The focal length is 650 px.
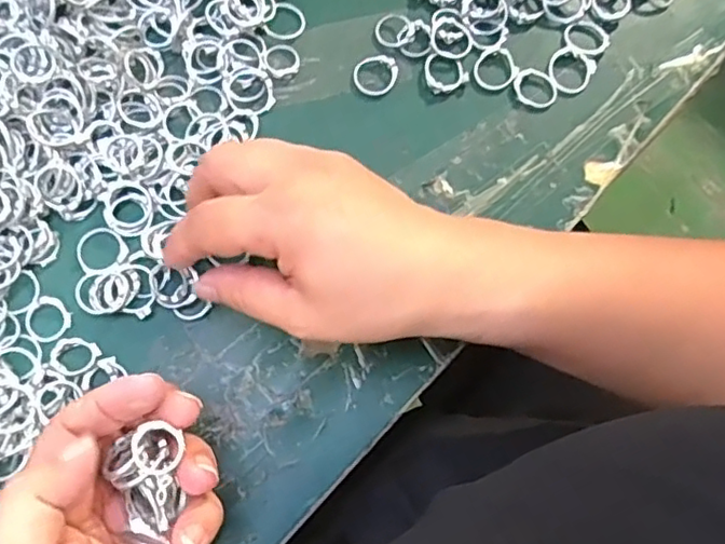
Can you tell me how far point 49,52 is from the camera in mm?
310

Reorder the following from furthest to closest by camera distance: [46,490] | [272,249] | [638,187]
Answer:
[638,187] > [272,249] > [46,490]

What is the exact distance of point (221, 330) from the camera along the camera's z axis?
0.984 feet

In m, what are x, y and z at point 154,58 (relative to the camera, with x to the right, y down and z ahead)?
(-0.107, -0.110, 0.332)

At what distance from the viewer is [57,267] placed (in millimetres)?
299

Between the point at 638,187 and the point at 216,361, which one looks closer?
the point at 216,361

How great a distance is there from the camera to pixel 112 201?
1.005 ft

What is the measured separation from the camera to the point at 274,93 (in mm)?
338

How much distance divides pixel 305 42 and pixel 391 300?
0.176 meters

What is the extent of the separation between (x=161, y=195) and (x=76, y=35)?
9.2 centimetres

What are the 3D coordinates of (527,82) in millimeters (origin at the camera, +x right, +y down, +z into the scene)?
(86, -100, 356)

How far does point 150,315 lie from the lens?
0.969ft

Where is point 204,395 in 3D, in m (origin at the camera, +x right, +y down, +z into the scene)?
(-0.072, 0.056, 0.290)

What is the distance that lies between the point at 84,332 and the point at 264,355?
0.083 meters

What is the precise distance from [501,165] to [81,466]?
0.240 m

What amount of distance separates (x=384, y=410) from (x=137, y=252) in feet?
0.451

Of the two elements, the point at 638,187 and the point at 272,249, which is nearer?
the point at 272,249

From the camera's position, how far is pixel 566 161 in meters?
0.344

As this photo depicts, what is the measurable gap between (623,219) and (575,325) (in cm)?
100.8

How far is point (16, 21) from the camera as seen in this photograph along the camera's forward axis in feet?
1.023

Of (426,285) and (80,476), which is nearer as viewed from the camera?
(80,476)

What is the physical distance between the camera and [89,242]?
11.97 inches

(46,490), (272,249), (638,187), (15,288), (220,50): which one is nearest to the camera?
(46,490)
